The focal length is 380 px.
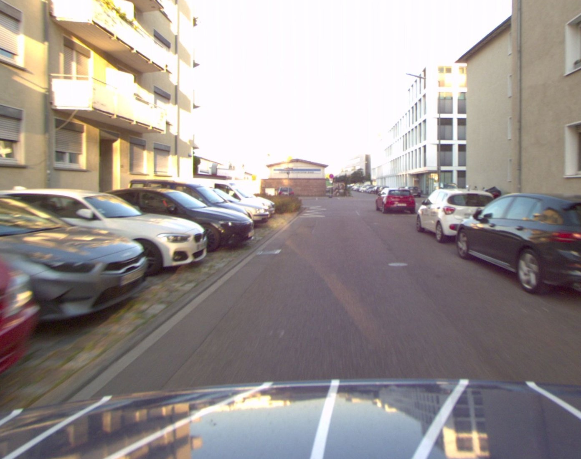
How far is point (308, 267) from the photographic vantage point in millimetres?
7963

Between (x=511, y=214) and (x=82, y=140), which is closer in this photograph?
(x=511, y=214)

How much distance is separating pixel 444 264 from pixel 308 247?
3931 mm

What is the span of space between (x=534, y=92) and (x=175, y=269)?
12763mm

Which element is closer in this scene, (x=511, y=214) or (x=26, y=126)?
(x=511, y=214)

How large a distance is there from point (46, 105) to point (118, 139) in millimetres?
3966

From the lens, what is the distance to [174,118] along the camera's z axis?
21.5 meters

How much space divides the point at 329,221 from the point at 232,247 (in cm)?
897

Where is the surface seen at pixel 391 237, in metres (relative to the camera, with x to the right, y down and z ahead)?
(3.44, 0.24, 12.38)

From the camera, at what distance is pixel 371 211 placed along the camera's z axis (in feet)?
78.2

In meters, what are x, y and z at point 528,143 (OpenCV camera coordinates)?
(8.62, -3.04, 12.50)

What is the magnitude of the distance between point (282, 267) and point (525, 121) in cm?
1081

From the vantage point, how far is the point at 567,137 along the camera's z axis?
10.2m

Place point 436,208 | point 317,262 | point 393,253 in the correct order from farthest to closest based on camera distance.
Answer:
1. point 436,208
2. point 393,253
3. point 317,262

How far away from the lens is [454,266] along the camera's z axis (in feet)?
25.7

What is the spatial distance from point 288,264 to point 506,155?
21.5m

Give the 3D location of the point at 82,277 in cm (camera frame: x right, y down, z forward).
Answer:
(-215, 48, 439)

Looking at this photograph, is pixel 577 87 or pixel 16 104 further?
pixel 16 104

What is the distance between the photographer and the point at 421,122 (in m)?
51.1

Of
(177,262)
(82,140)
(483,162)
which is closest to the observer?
(177,262)

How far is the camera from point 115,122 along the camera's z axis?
14.5m

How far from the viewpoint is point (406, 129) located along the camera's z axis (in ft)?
203

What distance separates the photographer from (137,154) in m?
18.0
